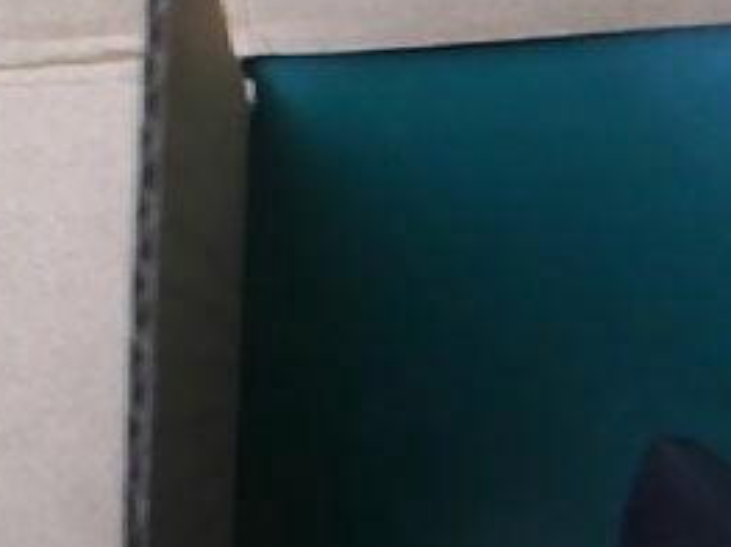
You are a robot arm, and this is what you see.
Question: what is distance of pixel (x=596, y=520) to the camera
A) 28.7 cm B) 48.8 cm C) 16.9 cm
Answer: C) 16.9 cm

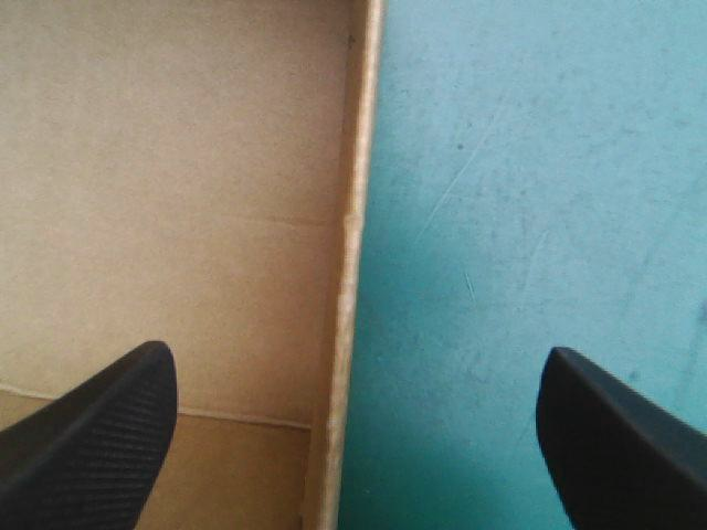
Question: what is distance of pixel (x=292, y=464) to the camera
A) 92.6 cm B) 194.2 cm C) 21.1 cm D) 44.2 cm
Answer: C) 21.1 cm

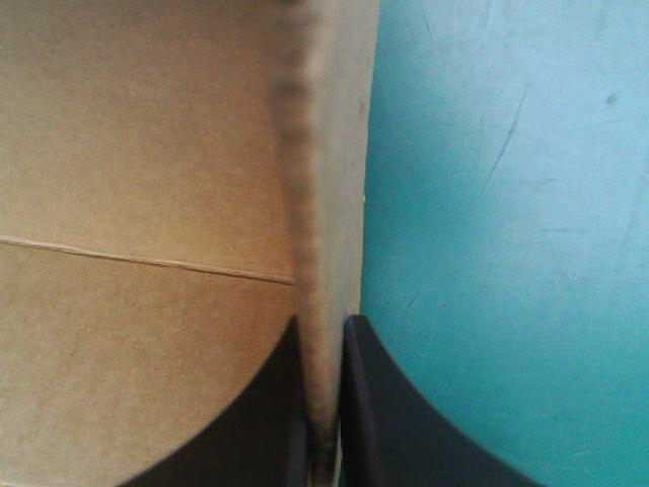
Question: what is distance of pixel (x=140, y=182) to the camera
A) 4.4 cm B) 9.2 cm C) 39.5 cm D) 19.1 cm
Answer: D) 19.1 cm

